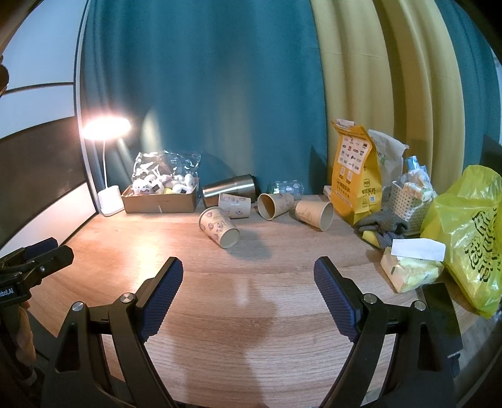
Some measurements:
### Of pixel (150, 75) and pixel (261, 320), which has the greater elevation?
pixel (150, 75)

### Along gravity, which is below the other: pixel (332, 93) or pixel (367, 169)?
pixel (367, 169)

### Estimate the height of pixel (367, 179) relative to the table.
0.130 m

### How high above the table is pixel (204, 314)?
0.000 m

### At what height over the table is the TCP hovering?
0.173 m

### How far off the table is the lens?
0.263 m

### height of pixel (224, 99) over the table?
0.320 m

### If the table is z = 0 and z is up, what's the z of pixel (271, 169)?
0.087 m

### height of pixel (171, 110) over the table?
0.303 m

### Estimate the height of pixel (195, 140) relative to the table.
0.196 m

